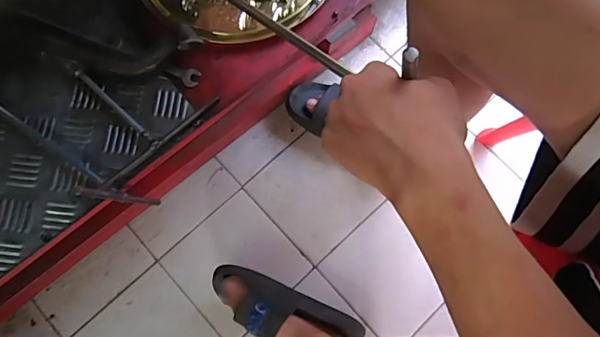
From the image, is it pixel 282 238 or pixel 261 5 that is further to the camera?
pixel 282 238

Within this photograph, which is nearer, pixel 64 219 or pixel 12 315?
pixel 64 219

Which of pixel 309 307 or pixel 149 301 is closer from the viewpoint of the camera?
pixel 309 307

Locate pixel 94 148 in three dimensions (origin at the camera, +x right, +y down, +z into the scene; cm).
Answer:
(-23.2, -2.3, 49.8)

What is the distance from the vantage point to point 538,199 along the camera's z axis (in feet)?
1.278

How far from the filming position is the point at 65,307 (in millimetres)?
769

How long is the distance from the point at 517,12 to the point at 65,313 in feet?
2.654

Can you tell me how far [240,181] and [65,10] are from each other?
15.69 inches

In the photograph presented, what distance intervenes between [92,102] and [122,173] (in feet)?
0.350

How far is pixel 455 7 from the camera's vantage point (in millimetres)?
344

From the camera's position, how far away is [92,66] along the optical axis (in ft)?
1.671

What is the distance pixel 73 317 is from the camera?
0.765 meters

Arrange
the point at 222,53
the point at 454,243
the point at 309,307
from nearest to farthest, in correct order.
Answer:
the point at 454,243 < the point at 222,53 < the point at 309,307

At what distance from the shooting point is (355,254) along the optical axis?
0.786 metres

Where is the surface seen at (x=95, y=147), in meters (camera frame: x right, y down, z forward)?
(-0.231, -0.024, 0.498)

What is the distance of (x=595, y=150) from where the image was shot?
0.346m

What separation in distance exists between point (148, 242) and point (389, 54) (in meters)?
0.594

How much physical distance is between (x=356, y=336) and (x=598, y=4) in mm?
554

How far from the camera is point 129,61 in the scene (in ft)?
1.621

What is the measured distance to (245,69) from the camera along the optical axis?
526mm

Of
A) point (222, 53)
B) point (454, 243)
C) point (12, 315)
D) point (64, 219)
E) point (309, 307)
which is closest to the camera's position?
point (454, 243)

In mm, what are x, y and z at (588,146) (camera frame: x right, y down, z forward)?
(227, -17, 347)

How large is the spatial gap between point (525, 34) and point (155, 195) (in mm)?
613
